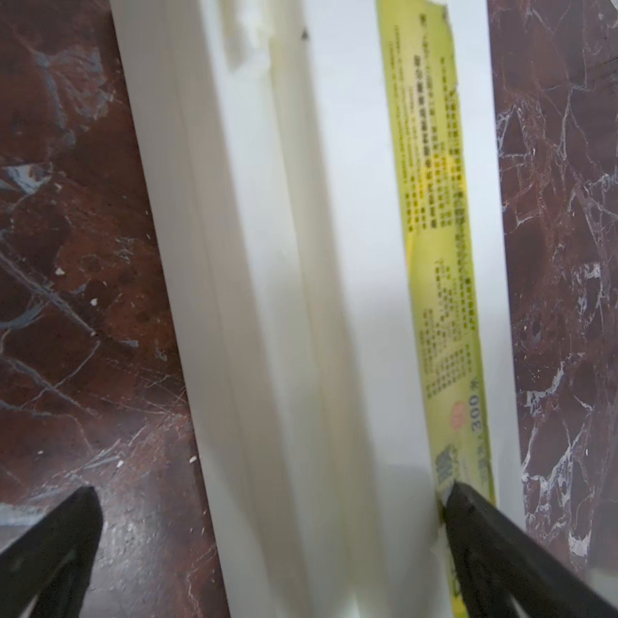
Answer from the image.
How far laterally do the gripper fingers have to travel to be aligned with the yellow-green label (mm)?
37 right
how far in front of the tool tip is the yellow-green label, along the approach
(Unit: mm)
46
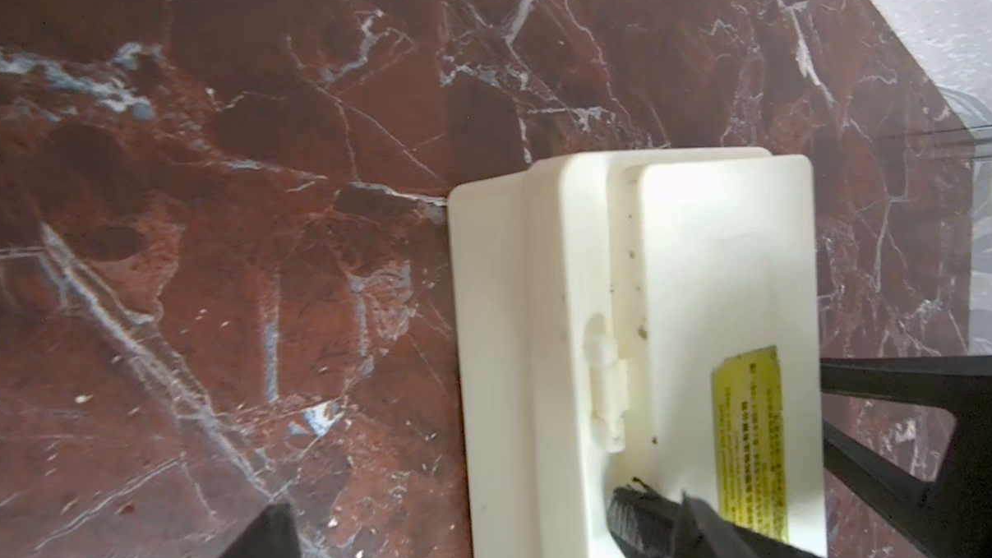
How far laterally do the gripper fingers have to travel to be aligned with the yellow-green label (mm)?
77 right
how far in front of the tool tip is the yellow-green label, along the approach
(Unit: mm)
62
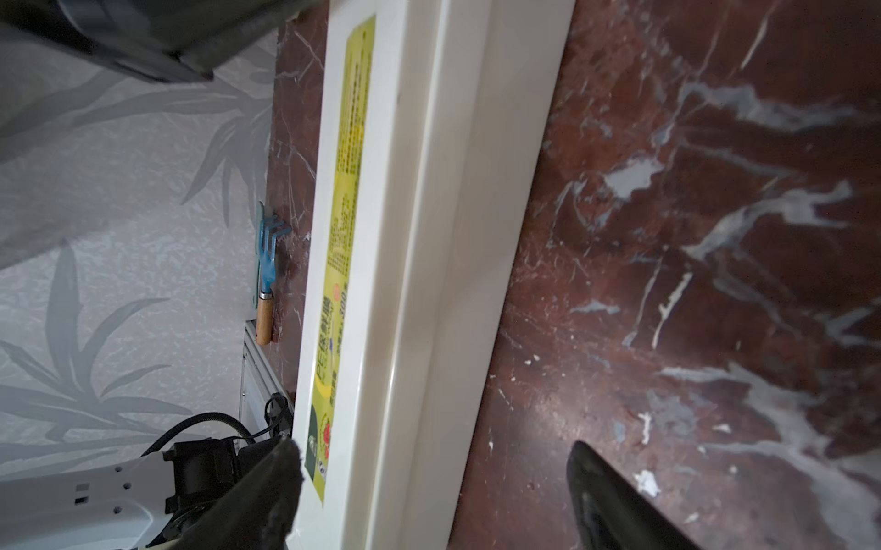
How far laterally do the gripper fingers have to travel to be aligned with the yellow-green label (mm)?
36 left
how far in front of the tool tip is the yellow-green label, along the approach
(Unit: mm)
96
